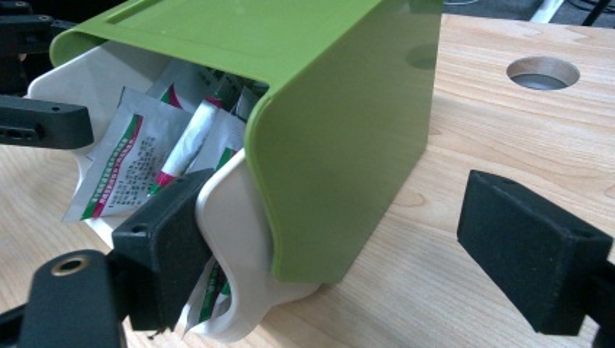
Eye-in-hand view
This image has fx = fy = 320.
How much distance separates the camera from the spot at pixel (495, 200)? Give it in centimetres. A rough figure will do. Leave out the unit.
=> 8
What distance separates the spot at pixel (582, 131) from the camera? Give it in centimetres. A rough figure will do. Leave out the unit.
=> 21
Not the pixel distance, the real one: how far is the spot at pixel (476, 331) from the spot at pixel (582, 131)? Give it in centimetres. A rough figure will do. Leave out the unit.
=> 16
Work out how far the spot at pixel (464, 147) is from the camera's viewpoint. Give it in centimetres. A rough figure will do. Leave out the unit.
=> 22
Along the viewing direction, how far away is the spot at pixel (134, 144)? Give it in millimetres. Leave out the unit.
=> 157
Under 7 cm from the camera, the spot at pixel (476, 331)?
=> No.
